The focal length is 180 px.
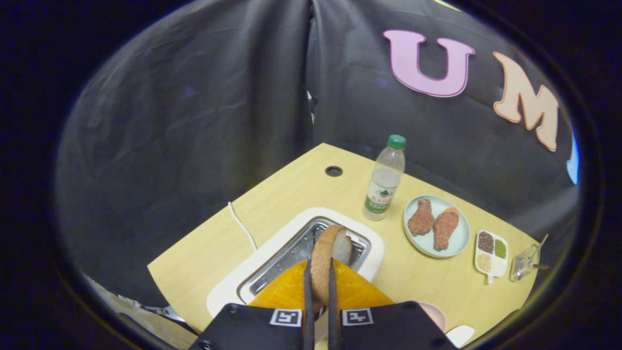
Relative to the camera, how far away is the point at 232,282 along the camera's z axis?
0.132 meters

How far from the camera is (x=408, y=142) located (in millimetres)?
573

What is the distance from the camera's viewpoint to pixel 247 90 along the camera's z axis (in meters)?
0.524

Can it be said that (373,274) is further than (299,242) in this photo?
No

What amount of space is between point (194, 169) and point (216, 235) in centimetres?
31.4

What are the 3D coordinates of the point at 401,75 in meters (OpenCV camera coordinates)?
(0.281, -0.385, 0.443)

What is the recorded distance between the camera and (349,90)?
1.933 feet

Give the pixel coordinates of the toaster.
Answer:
(296, 254)

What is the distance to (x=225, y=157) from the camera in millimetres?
599

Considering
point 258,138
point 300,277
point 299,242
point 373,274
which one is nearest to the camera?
point 300,277

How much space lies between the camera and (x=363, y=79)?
1.741ft

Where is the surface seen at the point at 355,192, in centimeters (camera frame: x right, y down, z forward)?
(12.1, 5.4, 47.3)

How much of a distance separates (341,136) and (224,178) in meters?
0.514

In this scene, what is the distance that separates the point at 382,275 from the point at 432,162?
495 mm

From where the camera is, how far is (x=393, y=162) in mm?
300

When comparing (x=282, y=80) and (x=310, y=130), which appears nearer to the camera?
(x=282, y=80)

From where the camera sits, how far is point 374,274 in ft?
0.483

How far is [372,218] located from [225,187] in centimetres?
55.4

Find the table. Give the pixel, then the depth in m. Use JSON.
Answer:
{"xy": [274, 205], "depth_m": 0.445}
